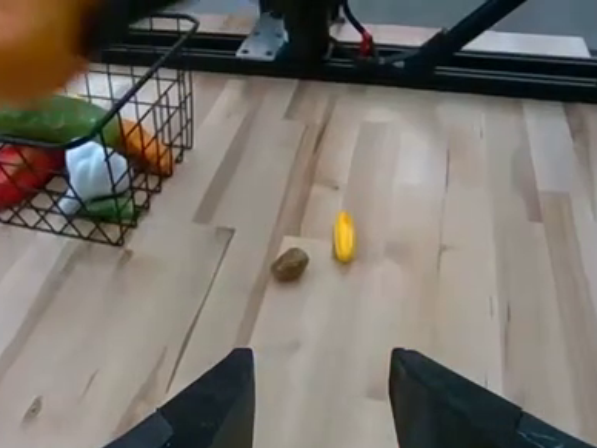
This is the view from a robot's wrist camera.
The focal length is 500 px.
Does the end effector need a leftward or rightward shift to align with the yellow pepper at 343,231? Right.
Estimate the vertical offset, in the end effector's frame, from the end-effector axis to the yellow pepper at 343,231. 4.8 cm down.
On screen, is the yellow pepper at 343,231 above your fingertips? Yes.
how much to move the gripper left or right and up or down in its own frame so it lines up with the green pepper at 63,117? 20.9 cm to the left, 4.1 cm up.
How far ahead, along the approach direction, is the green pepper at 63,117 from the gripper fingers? 38.4 cm.
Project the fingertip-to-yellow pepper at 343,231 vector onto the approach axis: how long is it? 31.1 cm.
